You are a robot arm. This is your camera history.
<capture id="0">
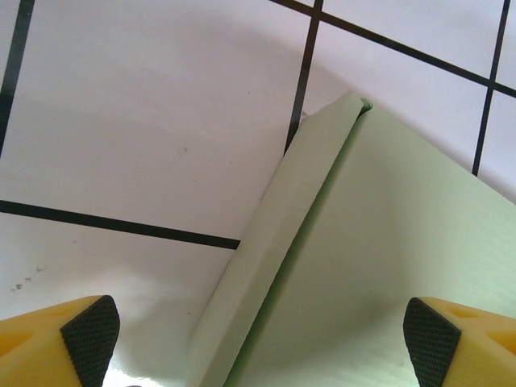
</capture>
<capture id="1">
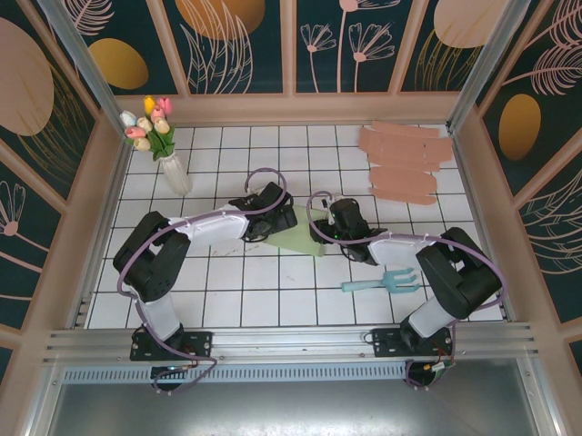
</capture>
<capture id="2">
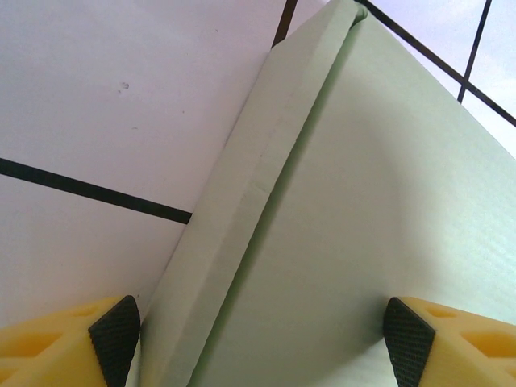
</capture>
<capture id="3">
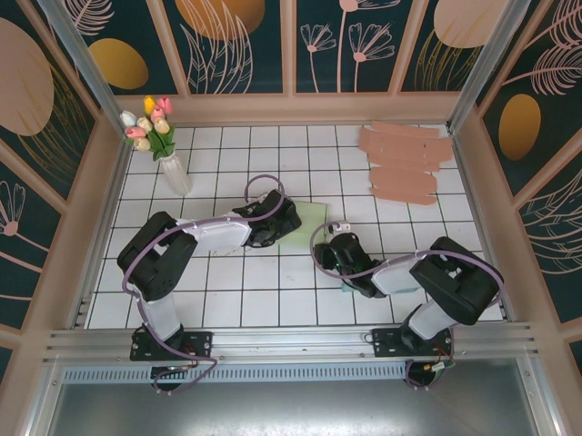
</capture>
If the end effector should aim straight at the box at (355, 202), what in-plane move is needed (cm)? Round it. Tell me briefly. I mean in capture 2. Move the gripper 2 centimetres to the right and 4 centimetres up.
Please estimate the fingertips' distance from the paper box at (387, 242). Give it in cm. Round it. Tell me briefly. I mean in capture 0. That's about 4 centimetres.
